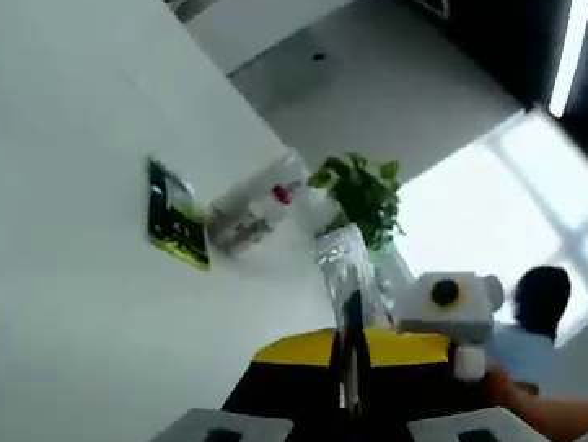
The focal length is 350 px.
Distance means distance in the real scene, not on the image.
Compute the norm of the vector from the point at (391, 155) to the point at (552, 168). ~4.5 feet
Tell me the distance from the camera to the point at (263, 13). ~8.4 feet
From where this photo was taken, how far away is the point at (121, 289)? ~1.0 feet
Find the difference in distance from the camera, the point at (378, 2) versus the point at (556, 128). ~3.8 feet
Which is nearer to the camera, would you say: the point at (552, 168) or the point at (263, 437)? the point at (263, 437)
